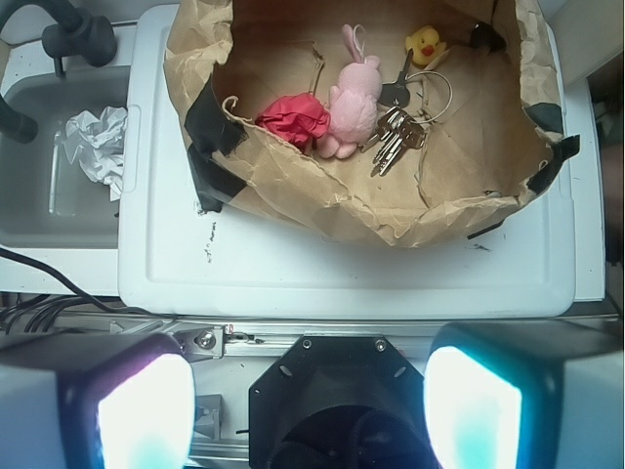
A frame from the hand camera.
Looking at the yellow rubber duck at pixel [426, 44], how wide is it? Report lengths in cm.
2.5 cm

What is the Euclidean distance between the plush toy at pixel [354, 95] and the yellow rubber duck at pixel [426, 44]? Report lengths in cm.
8.7 cm

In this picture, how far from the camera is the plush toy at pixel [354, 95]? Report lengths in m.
0.256 m

